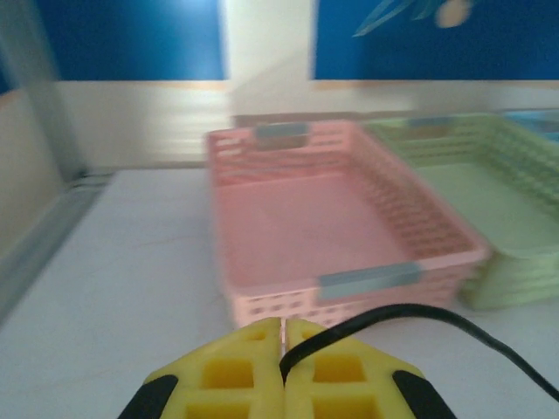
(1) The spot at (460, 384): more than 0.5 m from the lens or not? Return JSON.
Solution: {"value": false}
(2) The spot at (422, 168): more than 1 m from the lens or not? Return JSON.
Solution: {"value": false}
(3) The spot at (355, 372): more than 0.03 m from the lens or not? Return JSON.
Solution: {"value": true}
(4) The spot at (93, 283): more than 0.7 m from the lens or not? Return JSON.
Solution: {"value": false}
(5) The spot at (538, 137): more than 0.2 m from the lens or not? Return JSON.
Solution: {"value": true}
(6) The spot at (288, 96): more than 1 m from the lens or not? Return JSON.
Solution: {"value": false}
